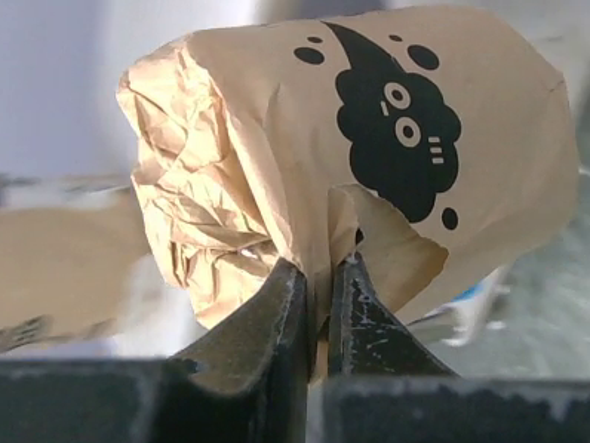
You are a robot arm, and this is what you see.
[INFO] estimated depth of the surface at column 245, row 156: 12.7 centimetres
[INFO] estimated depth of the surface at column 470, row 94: 16.9 centimetres
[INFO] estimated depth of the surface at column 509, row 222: 17.0 centimetres
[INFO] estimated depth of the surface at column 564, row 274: 50.6 centimetres
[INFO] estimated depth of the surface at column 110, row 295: 35.4 centimetres
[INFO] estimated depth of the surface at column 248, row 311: 9.7 centimetres
